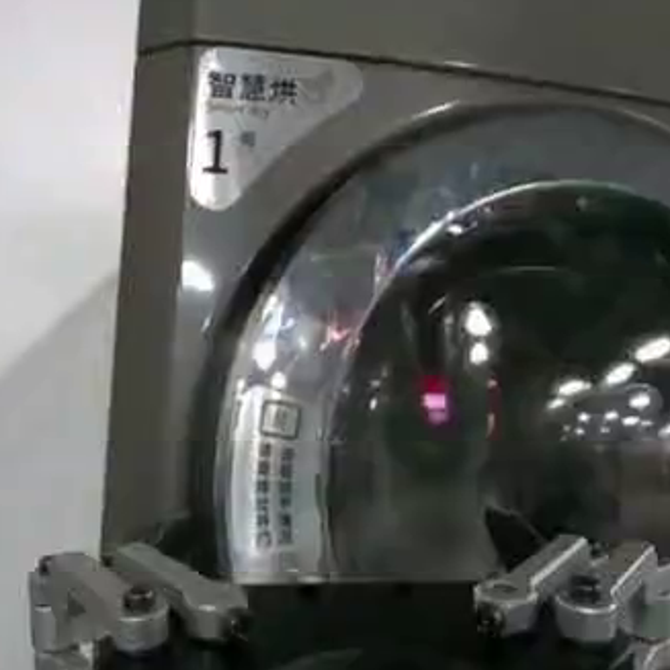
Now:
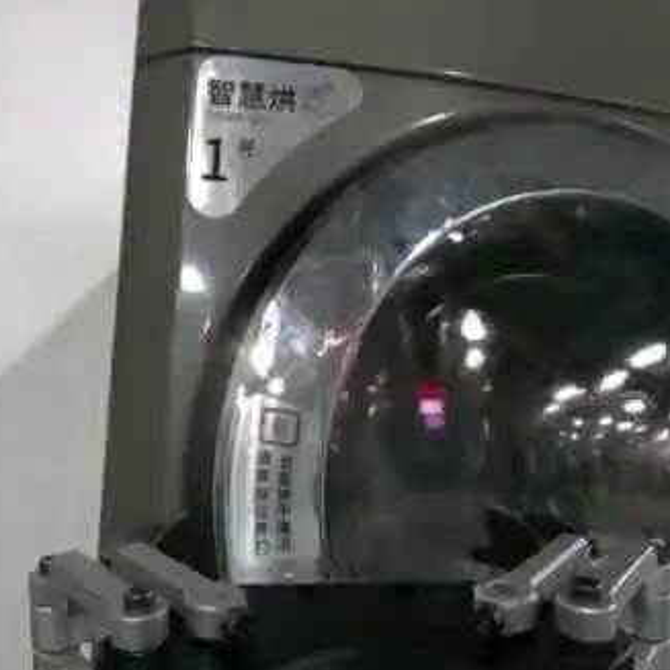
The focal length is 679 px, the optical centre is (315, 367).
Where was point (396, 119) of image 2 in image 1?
[398, 111]
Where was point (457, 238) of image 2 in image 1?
[459, 231]
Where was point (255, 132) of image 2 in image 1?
[256, 124]
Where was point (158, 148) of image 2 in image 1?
[158, 141]
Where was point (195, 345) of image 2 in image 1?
[196, 341]
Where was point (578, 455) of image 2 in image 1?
[582, 451]
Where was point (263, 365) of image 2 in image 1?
[264, 359]
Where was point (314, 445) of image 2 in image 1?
[316, 439]
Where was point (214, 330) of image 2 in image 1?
[214, 325]
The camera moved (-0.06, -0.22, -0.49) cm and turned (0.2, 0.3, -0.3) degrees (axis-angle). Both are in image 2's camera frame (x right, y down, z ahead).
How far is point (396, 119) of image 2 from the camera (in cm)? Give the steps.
In image 1: (398, 111)
Lens distortion: small
With the camera's turn undone = (398, 111) rotated by (-0.2, -0.3, 0.3) degrees = (396, 114)
Shift in y = 114 - 119 = -5 px, too small to triangulate
Depth by eye ~ 52.1 cm
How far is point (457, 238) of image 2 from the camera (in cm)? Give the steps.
In image 1: (459, 231)
Lens distortion: small
With the camera's turn undone = (459, 231) rotated by (-0.2, -0.3, 0.3) degrees = (456, 234)
Shift in y = 234 - 238 = -4 px, too small to triangulate
Depth by eye ~ 52.4 cm
